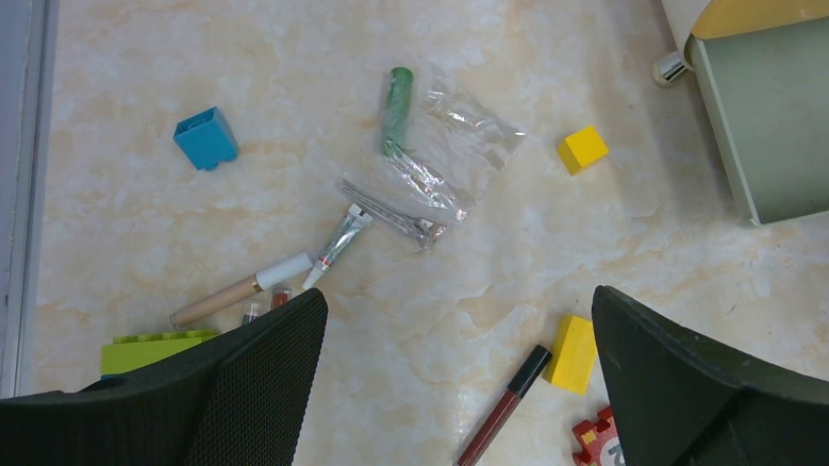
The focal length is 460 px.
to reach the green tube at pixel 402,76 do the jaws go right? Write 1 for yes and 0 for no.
0
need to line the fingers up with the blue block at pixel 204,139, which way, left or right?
left
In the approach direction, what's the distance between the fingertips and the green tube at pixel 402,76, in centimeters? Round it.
24
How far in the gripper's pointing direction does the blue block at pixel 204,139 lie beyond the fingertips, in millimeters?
183
